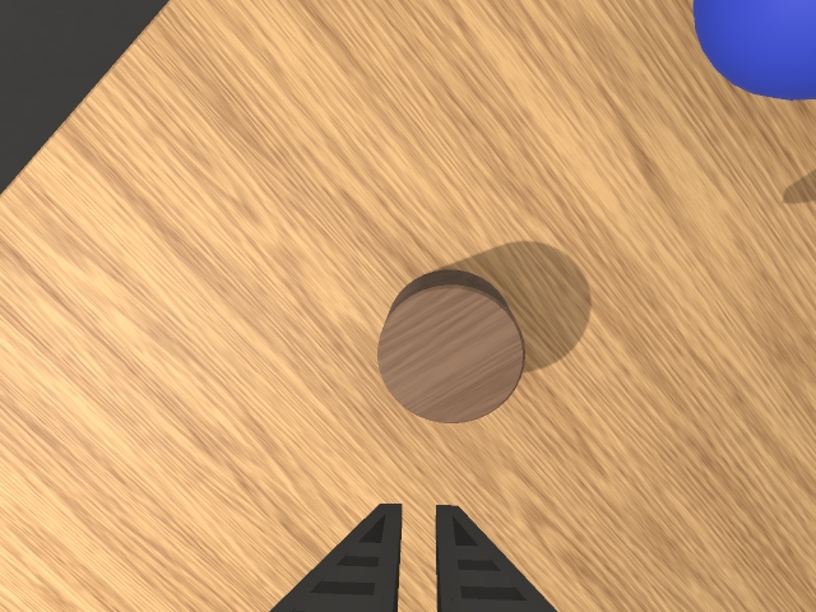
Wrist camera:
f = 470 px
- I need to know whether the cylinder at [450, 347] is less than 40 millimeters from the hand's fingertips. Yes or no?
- no
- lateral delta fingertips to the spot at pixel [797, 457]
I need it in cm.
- right by 16.0 centimeters
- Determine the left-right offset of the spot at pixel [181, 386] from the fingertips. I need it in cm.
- left by 10.7 centimeters
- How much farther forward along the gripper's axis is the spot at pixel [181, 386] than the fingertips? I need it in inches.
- 4.8 inches
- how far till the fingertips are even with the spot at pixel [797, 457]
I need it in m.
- 0.113 meters
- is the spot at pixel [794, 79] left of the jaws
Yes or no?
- no
